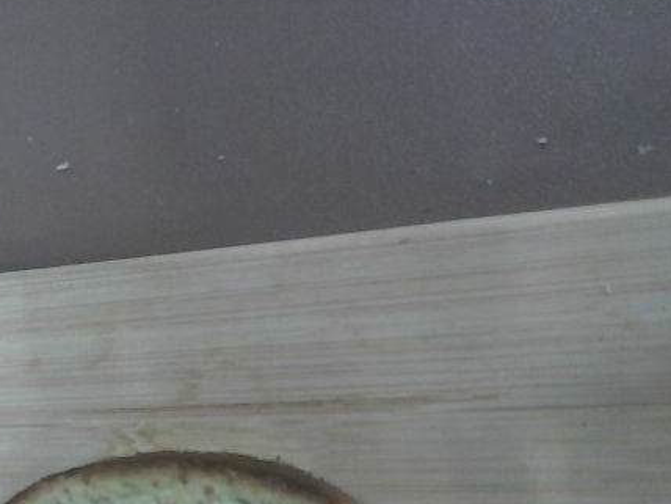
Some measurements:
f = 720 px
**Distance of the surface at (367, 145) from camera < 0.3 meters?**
Yes

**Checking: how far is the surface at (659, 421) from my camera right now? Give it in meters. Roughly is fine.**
Depth: 0.15 meters.

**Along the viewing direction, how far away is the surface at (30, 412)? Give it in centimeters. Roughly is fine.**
It's roughly 18 centimeters from the lens.

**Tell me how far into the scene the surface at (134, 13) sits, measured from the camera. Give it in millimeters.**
It's roughly 215 millimeters from the lens.

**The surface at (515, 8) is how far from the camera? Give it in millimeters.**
Somewhere near 189 millimeters.

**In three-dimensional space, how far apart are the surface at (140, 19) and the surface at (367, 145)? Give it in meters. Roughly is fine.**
~0.08 meters

